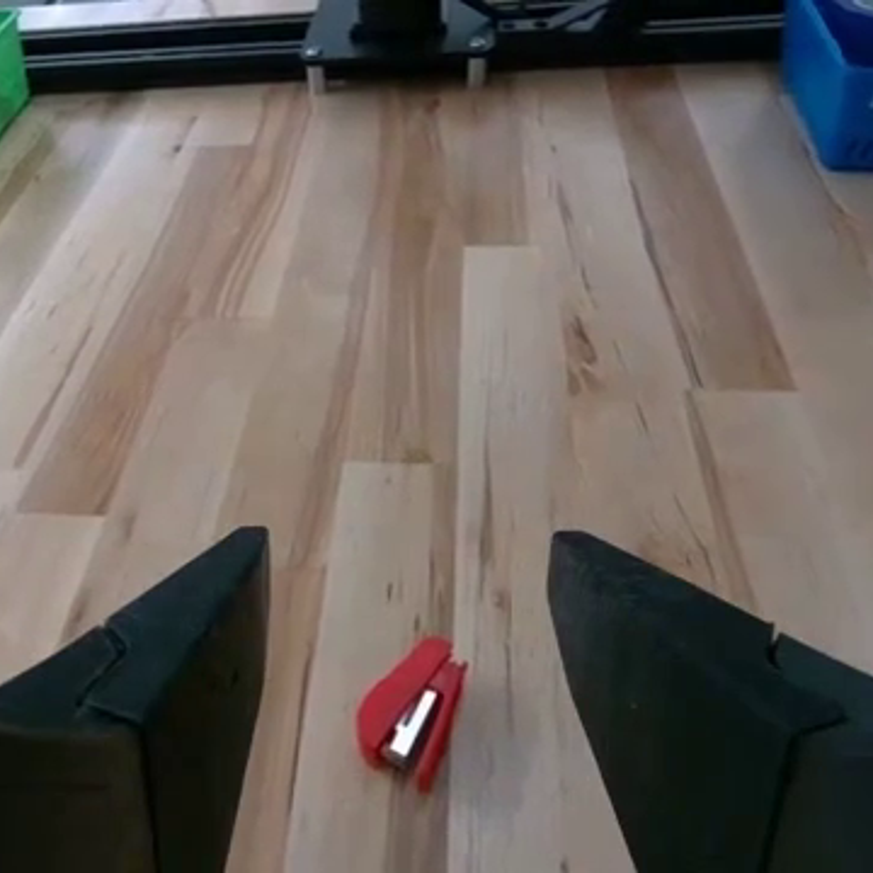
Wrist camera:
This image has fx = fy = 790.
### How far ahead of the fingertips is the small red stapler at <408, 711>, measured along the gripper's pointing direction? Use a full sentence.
Measured along the approach axis, the fingertips are short of the small red stapler at <408, 711> by 0.088m.

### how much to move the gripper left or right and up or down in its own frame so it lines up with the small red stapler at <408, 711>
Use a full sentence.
To line the gripper up with the small red stapler at <408, 711> in its own frame, it should move 0.008m to the right and 0.092m down.

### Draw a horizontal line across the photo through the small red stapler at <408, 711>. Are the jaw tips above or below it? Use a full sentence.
The jaw tips appear above the small red stapler at <408, 711> in the photo.

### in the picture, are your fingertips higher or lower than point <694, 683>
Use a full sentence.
In the picture, the fingertips appear higher than point <694, 683>.

